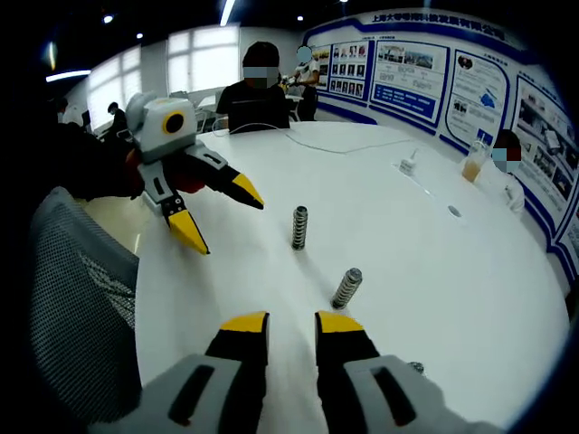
Relative to the camera, the tilted spring located at (346,287) sits at a depth of 5.9 inches.
The actual distance between the spot at (237,309) and the tilted spring located at (346,287) is close to 4.2 inches.
The camera is separated from the spot at (372,288) by 7.6 inches.
The camera is separated from the spot at (186,344) by 5.3 inches.
A straight line from the spot at (279,264) to the spot at (372,288) would be 4.4 inches long.
